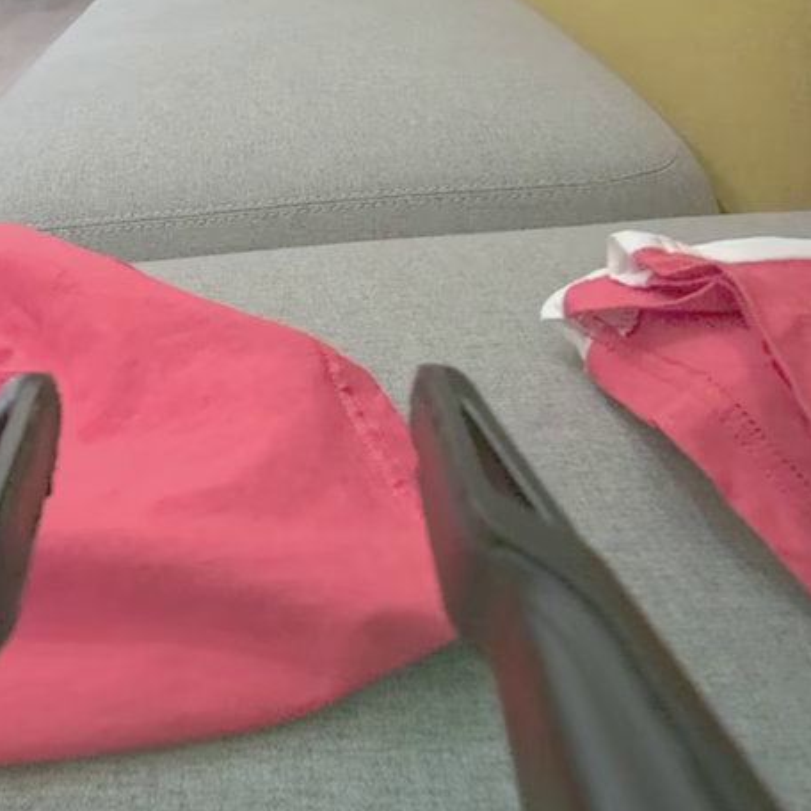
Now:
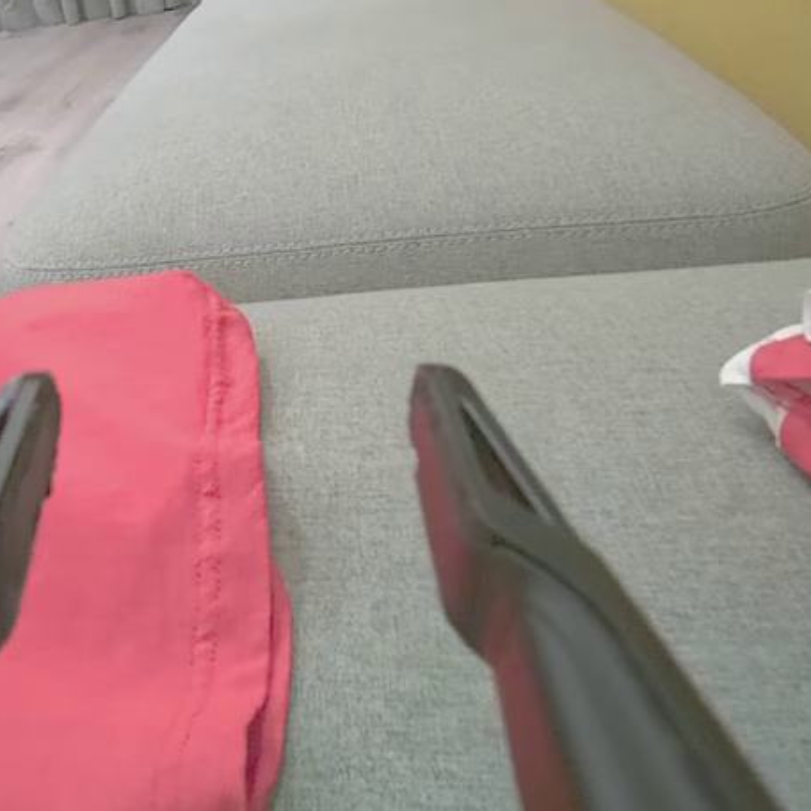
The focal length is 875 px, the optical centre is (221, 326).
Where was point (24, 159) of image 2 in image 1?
out of view
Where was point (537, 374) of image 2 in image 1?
[390, 316]
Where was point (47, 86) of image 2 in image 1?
out of view
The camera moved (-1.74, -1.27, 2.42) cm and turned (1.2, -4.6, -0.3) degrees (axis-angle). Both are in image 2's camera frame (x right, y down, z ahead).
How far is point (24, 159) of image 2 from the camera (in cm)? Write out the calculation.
In image 1: out of view, so can't triangulate
Depth by eye ~ 196.1 cm
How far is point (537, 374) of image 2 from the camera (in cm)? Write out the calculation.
In image 1: (390, 316)
Lens distortion: small
With the camera's turn undone = (390, 316) rotated by (-1.2, 4.6, 0.3) degrees = (464, 335)
Disparity in x = 464 - 537 = -73 px
Pixels from centre = 464 - 221 = 243 px
Depth = (focal length * move right - pixels from centre * move ahead) / disparity = (875 * (-1.74) - 243 * 2.42) / (-73) = (-1522.5 - 588.06) / (-73) = -2110.56 / (-73) = 28.9 cm
